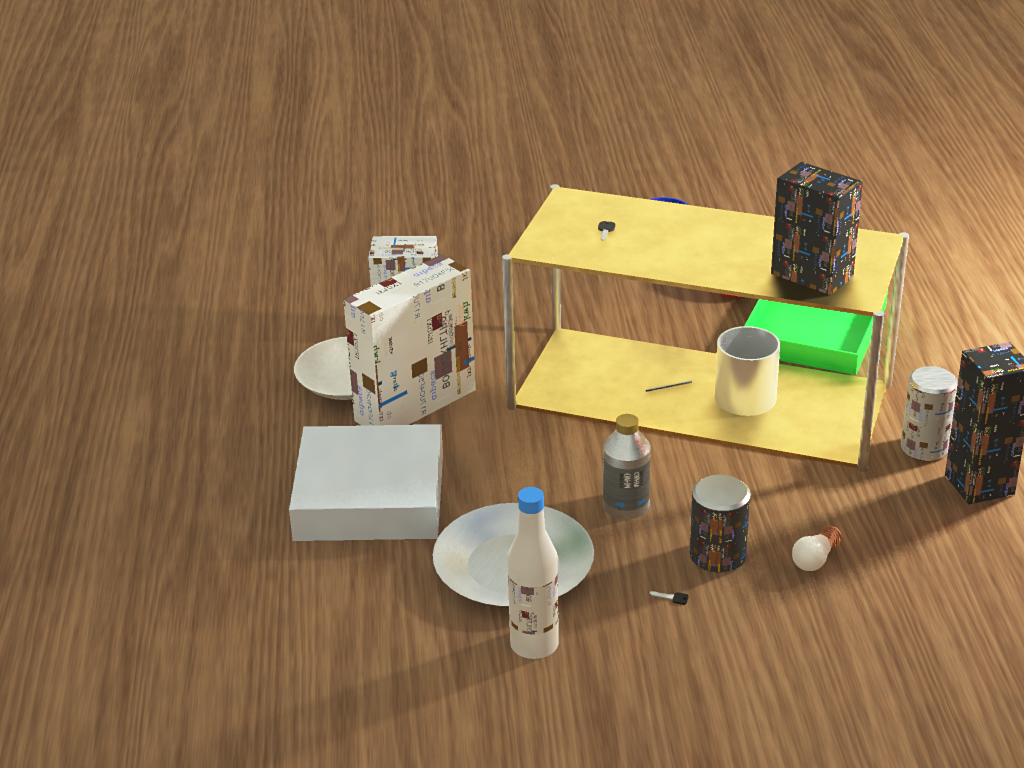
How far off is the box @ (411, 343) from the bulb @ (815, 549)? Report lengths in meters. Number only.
0.6
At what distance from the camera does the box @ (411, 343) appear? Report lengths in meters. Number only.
2.5
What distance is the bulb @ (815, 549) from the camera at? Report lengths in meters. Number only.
2.3
